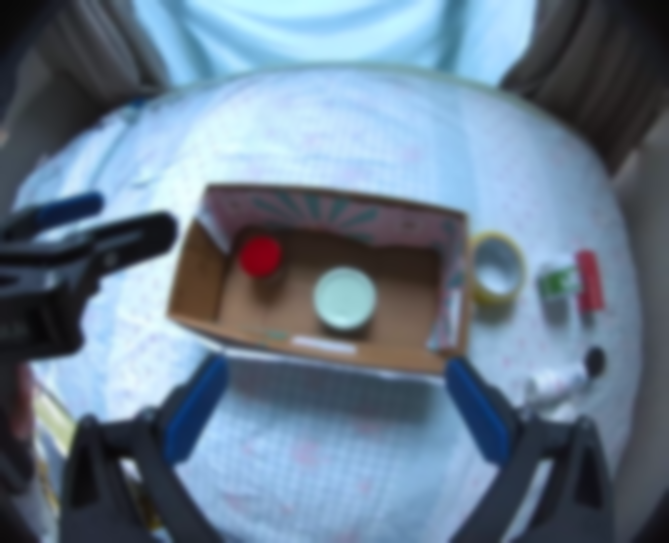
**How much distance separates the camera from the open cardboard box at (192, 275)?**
28.2 cm.

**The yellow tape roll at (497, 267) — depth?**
32.1 cm.

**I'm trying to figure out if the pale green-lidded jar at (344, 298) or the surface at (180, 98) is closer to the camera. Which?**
The pale green-lidded jar at (344, 298).

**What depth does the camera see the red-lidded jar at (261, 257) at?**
30.8 cm.

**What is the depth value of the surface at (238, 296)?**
34.0 cm.

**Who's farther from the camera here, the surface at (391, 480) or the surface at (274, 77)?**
The surface at (274, 77).

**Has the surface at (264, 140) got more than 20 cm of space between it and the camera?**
Yes.

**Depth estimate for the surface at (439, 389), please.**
29.1 cm.

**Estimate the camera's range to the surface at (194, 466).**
27.8 cm.

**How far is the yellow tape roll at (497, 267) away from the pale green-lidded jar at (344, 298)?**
23.2 cm.

